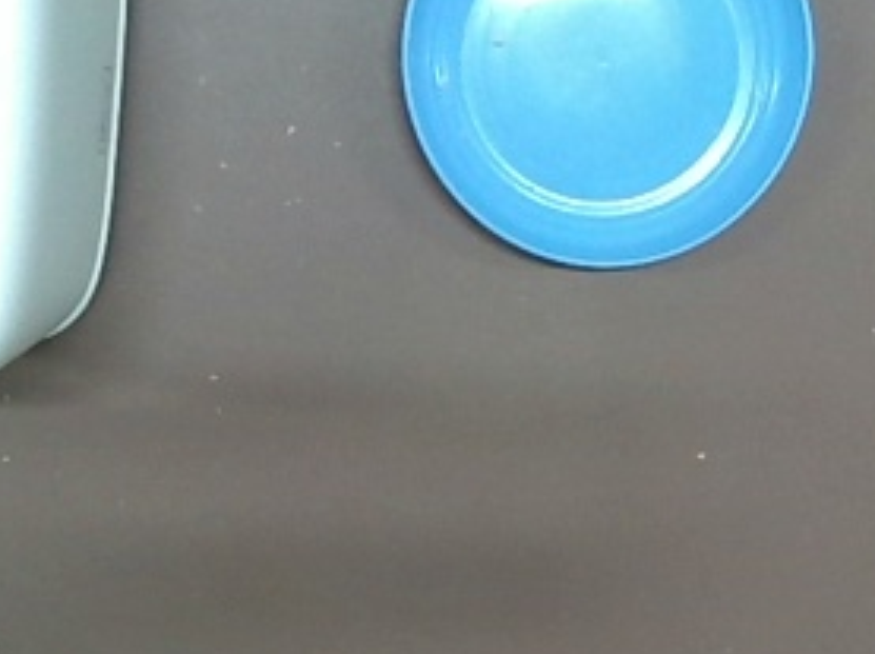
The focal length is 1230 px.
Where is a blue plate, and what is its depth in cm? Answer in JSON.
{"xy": [604, 52], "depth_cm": 59.7}
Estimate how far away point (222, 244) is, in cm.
59.7
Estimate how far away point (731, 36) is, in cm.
60.3
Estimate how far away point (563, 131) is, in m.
0.60
